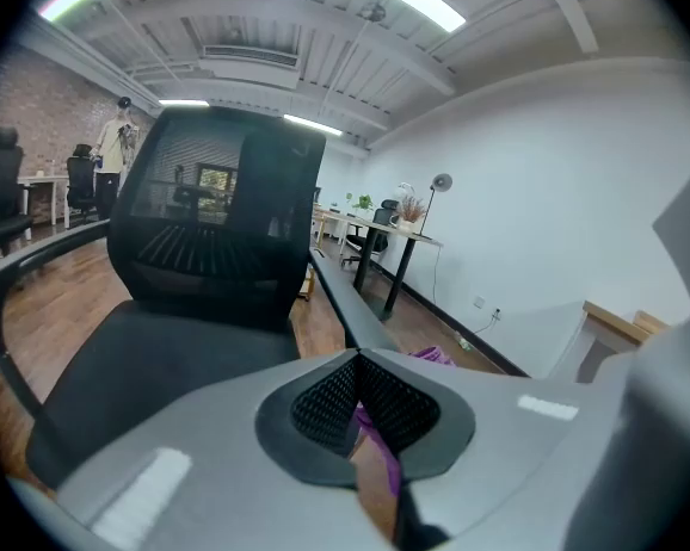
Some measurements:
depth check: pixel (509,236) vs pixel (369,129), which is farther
Pixel (369,129)
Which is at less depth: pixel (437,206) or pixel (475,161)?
Pixel (475,161)
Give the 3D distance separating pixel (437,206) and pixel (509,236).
0.96 meters
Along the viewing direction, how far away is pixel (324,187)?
4.60 meters
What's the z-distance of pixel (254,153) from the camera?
0.36 meters
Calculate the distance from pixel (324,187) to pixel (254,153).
4.75 meters
